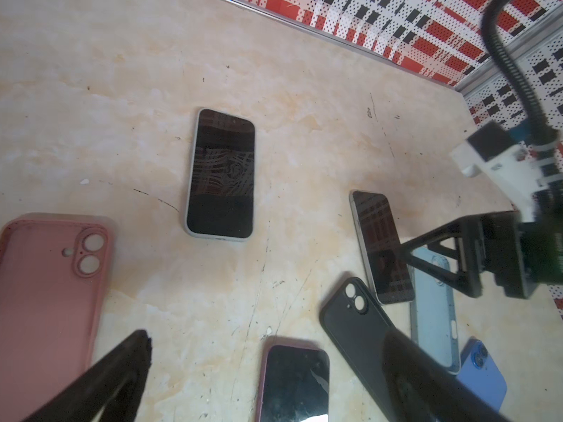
Along the approach direction, how far must the gripper still advance to reach the black phone case at (x=355, y=328)? [inches] -> 4.9 inches from the fingertips.
From the wrist camera's point of view, how high or low is the pink case at (x=25, y=352) relative to the gripper's aim? [inches] -> Jog 2.9 inches down.
How far should I advance the hand so its fingertips are level with the pink case at (x=25, y=352)? [inches] -> I'd say 2.0 inches.
